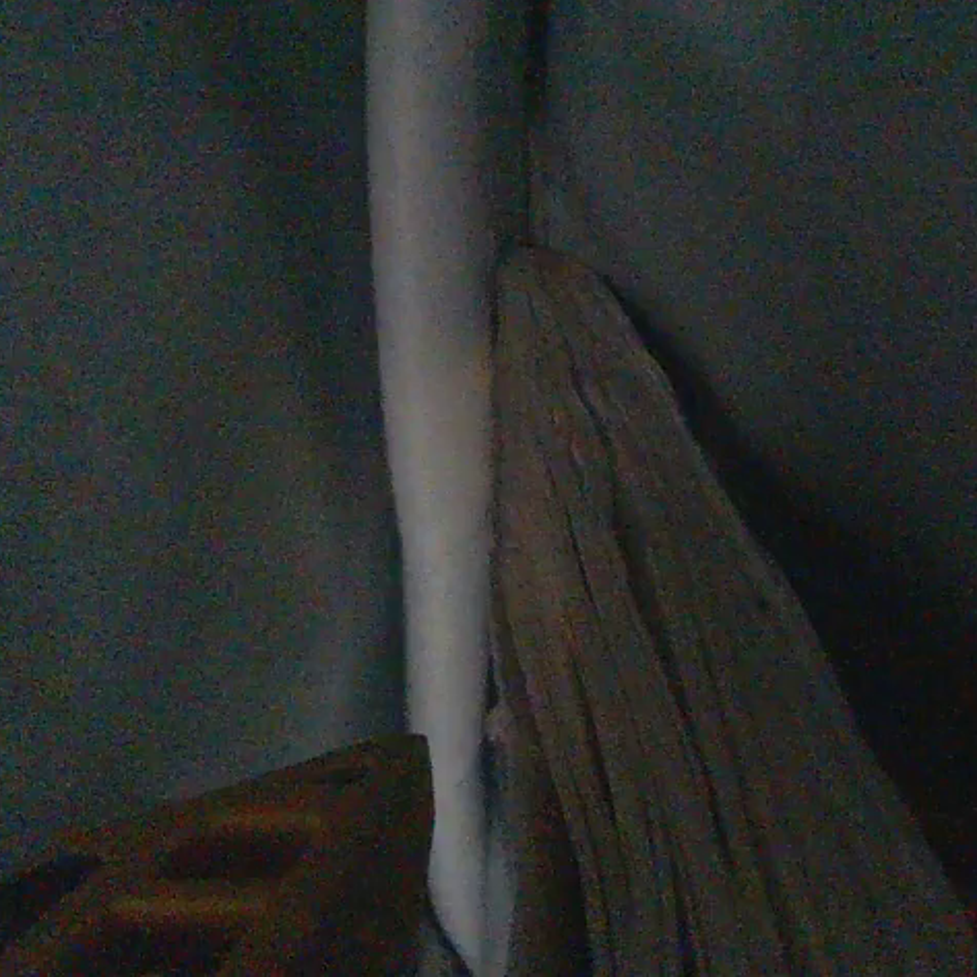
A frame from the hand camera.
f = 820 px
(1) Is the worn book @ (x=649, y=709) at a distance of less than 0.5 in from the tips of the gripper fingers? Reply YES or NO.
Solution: NO
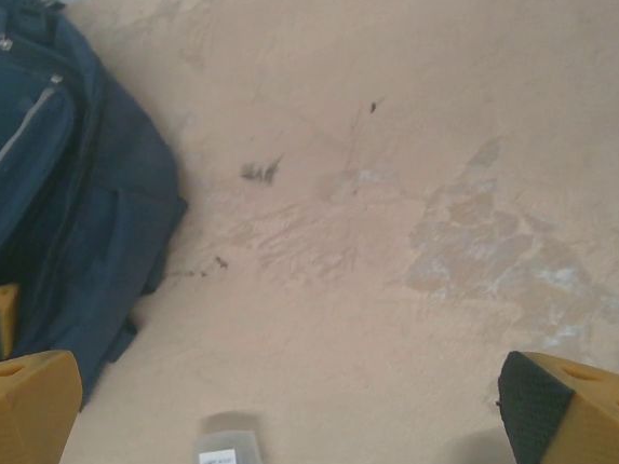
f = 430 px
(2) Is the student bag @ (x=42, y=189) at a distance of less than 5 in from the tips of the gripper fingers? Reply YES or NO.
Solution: NO
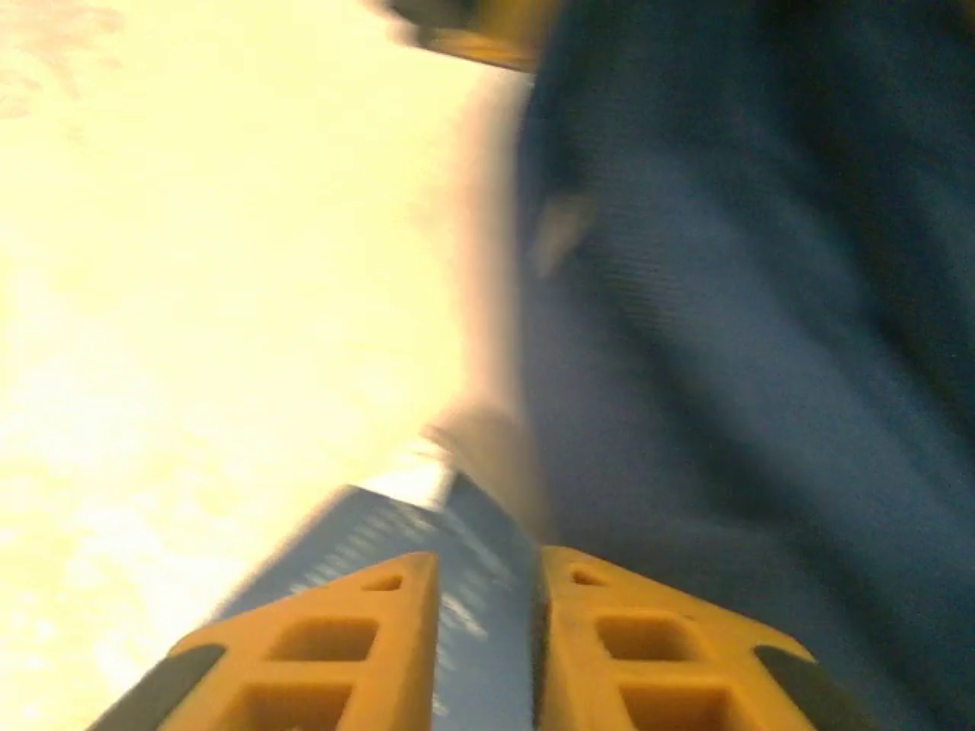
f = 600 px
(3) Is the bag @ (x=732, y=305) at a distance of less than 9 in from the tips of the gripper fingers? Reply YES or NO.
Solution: YES
